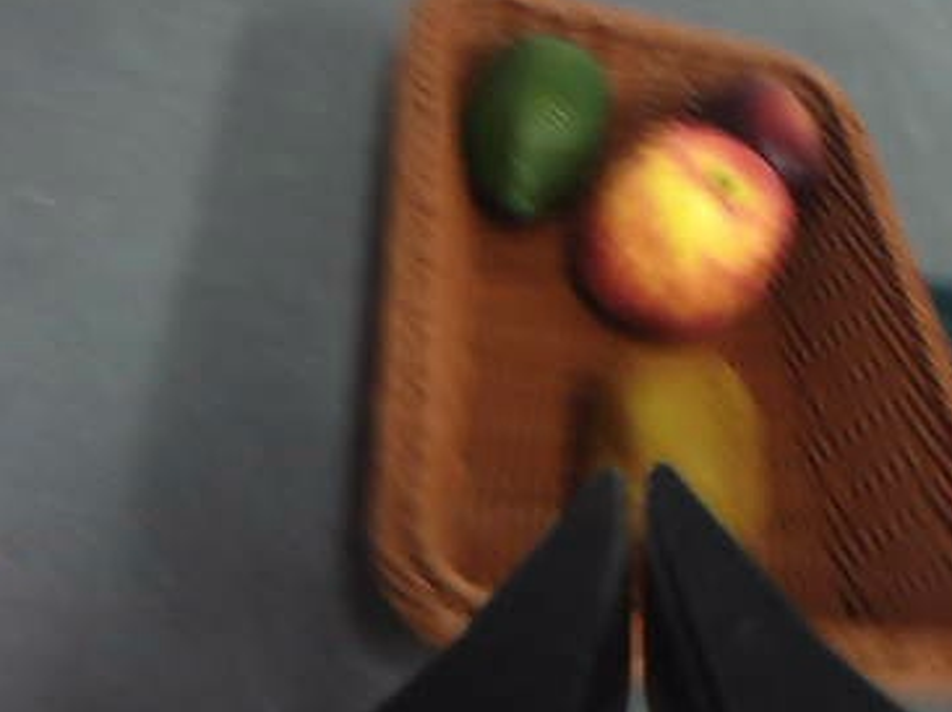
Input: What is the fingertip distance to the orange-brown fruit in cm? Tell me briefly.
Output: roughly 22.6 cm
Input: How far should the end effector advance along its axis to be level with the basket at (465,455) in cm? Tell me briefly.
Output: The basket: 21.4 cm.
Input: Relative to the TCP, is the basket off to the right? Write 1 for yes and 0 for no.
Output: 0
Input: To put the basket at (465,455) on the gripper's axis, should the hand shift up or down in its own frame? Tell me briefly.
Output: It's down.
